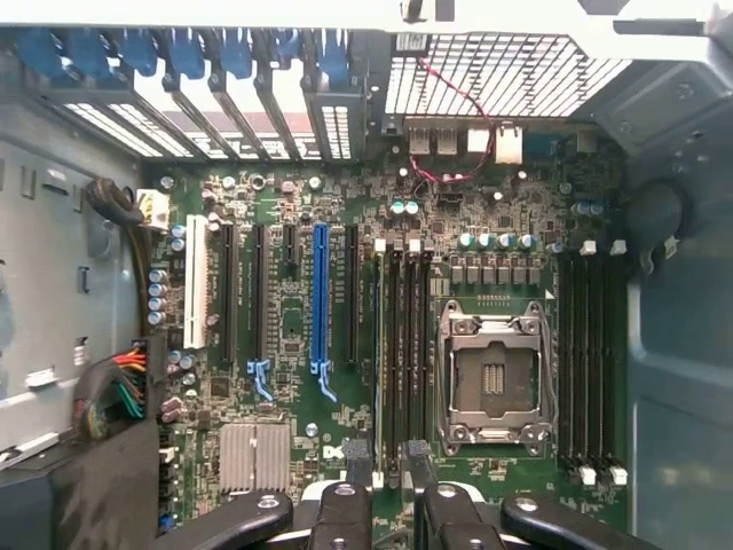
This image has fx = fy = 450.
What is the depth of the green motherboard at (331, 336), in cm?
30.2
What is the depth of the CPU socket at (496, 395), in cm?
29.7
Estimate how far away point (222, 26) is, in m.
0.16
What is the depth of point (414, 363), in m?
0.30
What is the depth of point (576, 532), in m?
0.09
